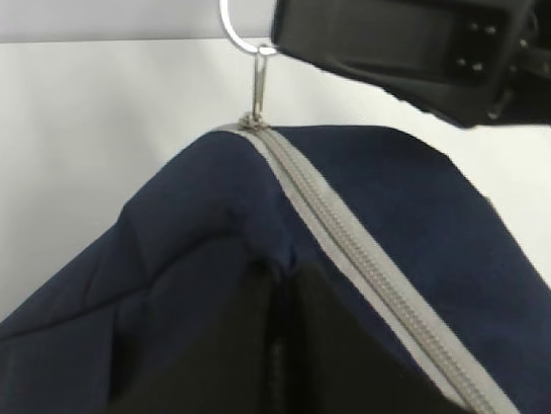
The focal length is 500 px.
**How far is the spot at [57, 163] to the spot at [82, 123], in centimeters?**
3.7 centimeters

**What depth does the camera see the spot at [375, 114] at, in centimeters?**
50.9 centimeters

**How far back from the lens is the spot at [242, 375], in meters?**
0.072 meters

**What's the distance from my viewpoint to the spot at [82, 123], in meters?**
0.342 meters

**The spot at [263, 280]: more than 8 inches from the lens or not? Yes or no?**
no

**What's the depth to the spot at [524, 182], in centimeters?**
59.2 centimeters

